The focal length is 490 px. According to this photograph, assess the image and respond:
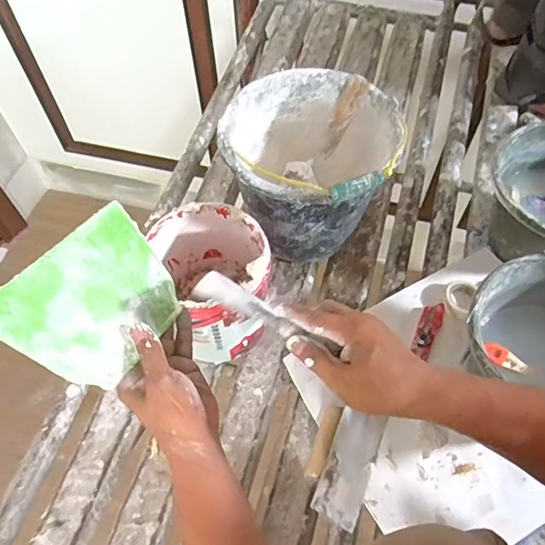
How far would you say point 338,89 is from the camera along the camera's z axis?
80.8 centimetres

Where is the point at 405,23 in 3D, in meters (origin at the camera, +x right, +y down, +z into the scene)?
(0.321, -0.598, 1.213)

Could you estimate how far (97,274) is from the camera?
0.46 m

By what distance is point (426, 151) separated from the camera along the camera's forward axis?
3.244 feet

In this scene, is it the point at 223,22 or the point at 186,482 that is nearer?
the point at 186,482

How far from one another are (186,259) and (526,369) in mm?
531

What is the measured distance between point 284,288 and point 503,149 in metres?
0.42

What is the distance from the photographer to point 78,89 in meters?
2.26

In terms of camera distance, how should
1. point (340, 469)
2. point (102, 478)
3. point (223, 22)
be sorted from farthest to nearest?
1. point (223, 22)
2. point (102, 478)
3. point (340, 469)

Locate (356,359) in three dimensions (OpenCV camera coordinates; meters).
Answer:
(0.071, 0.074, 0.414)

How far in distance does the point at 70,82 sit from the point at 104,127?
0.24m

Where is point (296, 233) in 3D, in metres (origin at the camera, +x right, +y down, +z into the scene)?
(0.038, -0.061, 0.780)

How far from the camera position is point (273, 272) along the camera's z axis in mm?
872

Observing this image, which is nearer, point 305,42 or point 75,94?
point 305,42

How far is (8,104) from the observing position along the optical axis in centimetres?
233.3

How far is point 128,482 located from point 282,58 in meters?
0.93

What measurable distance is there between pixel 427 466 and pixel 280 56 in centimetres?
91.4

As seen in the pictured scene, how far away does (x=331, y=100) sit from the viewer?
2.760ft

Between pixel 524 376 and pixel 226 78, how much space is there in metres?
0.85

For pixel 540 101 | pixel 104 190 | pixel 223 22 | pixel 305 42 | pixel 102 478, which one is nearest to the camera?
pixel 102 478

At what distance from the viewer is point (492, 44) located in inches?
44.41

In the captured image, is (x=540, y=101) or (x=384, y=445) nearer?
(x=384, y=445)

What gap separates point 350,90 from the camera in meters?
0.77
